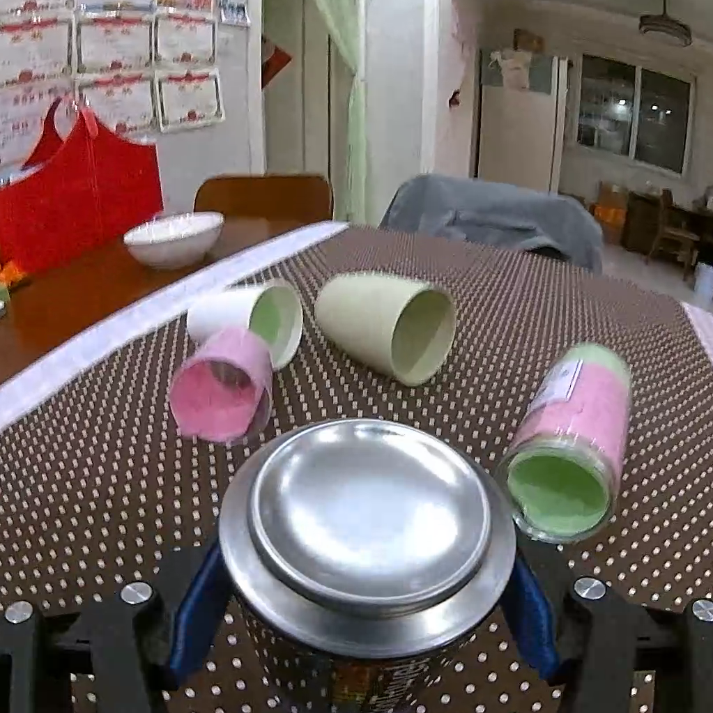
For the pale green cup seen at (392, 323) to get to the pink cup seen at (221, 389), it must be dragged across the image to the left.
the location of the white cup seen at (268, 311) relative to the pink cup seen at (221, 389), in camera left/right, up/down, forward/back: 2.4 cm right, 6.8 cm up and 5.0 cm forward
